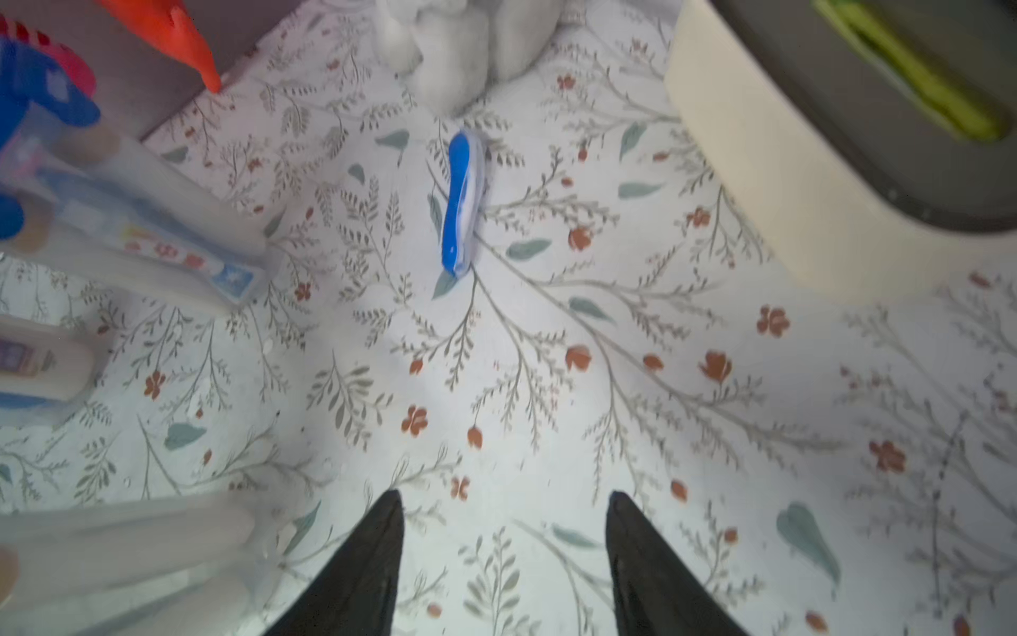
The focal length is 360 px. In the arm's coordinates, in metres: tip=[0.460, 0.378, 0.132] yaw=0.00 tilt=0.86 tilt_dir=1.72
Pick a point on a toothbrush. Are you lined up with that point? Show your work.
Toothbrush: pixel (467, 144)
Where the gripper would land if lowered vertically: (540, 490)
Error right in the picture ≈ -0.043 m
Error up in the picture ≈ 0.208 m
Picture right, in the arm's axes = (cos(yaw), sin(yaw)) = (cos(0.00), sin(0.00)) = (1.000, 0.000)
Picture up, in the arm's axes = (-sin(yaw), cos(yaw)) = (0.000, 1.000)
Move = error right × picture right + error up × picture up = -0.043 × (1.000, 0.000) + 0.208 × (0.000, 1.000) = (-0.043, 0.208) m
Target = tip + move = (0.460, 0.378) + (-0.043, 0.208) = (0.417, 0.586) m
Length of the move = √((-0.043)² + 0.208²) = 0.212 m
Lined up (within 0.02 m)? 0.212 ≥ 0.02, so no
